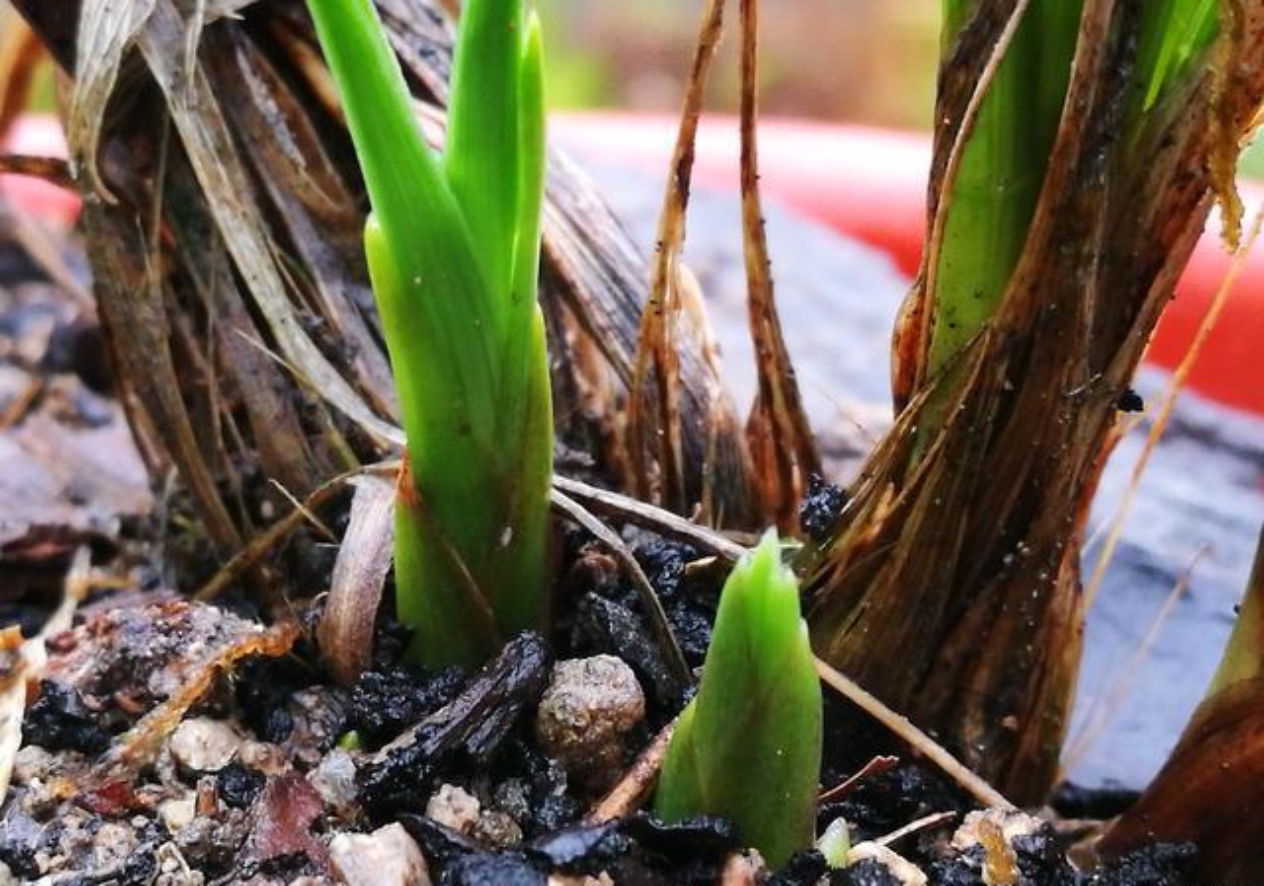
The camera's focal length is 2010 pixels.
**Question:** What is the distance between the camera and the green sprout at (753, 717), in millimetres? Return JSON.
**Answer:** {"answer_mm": 145}

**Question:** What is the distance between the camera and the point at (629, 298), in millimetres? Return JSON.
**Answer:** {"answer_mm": 195}

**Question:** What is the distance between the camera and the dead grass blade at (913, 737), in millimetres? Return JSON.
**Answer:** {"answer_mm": 168}

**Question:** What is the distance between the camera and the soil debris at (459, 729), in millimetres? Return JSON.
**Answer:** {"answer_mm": 161}

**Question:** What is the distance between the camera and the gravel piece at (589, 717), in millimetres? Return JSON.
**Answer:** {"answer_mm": 163}

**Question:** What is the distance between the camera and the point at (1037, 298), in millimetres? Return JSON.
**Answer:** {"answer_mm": 153}

